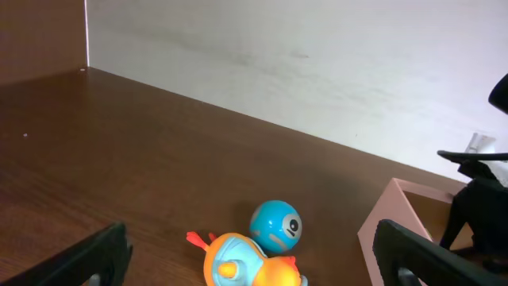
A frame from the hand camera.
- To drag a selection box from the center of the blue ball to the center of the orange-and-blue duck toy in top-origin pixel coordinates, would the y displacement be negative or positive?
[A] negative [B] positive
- [B]
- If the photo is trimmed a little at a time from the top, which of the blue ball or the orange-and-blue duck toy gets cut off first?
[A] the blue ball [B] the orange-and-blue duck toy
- [A]
